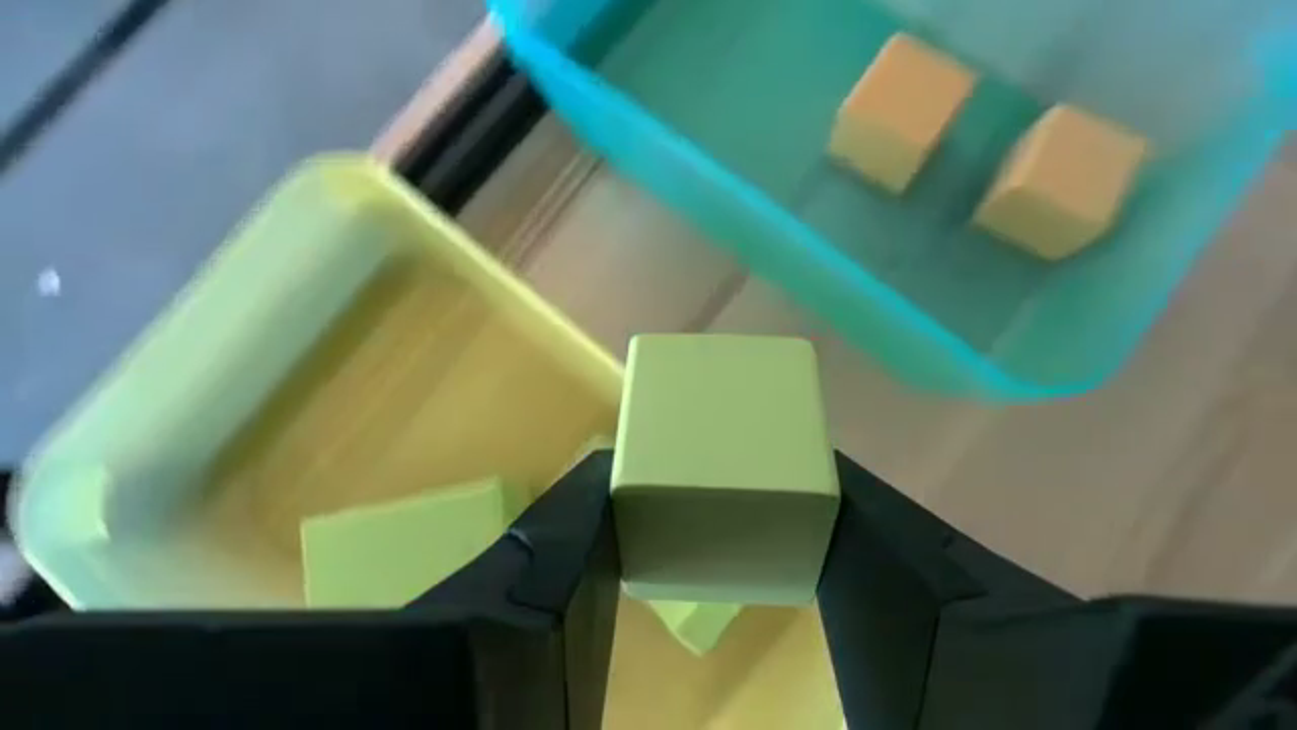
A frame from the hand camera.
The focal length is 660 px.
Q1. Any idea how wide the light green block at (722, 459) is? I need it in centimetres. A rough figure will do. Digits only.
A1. 3

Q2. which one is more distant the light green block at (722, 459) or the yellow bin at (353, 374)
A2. yellow bin

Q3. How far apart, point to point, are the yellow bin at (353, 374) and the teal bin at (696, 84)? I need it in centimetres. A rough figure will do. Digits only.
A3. 16

